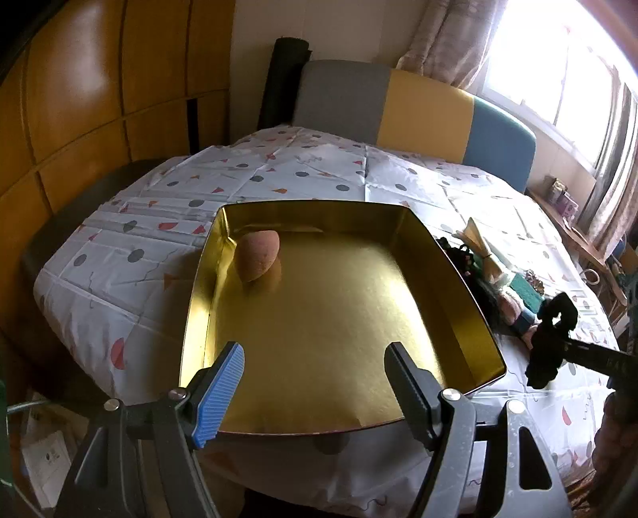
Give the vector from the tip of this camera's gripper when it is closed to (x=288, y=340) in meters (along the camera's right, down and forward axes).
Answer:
(-0.025, 0.028, 0.108)

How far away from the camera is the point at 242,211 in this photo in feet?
1.061

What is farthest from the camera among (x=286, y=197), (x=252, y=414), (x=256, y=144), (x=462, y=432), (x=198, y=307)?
(x=256, y=144)

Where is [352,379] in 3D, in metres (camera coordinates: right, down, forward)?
(0.036, 0.096, 0.214)

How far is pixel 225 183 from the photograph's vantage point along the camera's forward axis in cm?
46.0

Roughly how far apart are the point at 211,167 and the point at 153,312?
1.392 feet

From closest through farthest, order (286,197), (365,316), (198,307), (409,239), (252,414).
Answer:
(252,414) < (198,307) < (365,316) < (409,239) < (286,197)

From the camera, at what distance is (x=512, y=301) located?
26.2 cm

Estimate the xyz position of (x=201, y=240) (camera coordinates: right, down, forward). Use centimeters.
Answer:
(-16.5, -5.4, 33.1)

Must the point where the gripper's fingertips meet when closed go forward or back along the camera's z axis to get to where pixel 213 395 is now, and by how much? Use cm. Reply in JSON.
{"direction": "back", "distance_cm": 5.4}

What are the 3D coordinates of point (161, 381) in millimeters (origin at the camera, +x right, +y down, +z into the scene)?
(-146, 100, 188)

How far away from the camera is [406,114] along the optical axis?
0.793m

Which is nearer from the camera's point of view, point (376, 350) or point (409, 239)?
point (376, 350)

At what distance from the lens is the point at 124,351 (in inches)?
7.81

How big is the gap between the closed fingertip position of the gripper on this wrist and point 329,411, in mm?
104

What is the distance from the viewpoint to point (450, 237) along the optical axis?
410 mm

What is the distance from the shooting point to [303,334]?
244 millimetres

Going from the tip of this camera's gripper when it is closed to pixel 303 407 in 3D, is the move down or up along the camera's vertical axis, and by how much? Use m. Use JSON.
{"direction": "down", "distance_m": 0.078}

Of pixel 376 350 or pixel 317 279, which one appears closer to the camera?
pixel 376 350

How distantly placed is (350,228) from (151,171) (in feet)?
1.854

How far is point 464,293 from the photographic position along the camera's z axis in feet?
0.767

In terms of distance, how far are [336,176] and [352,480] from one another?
1.779ft

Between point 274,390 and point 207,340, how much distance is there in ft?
0.281

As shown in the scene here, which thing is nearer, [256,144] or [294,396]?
[294,396]

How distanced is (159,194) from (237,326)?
15.06 inches

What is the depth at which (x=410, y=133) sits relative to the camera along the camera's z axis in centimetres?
83.0

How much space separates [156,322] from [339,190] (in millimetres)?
399
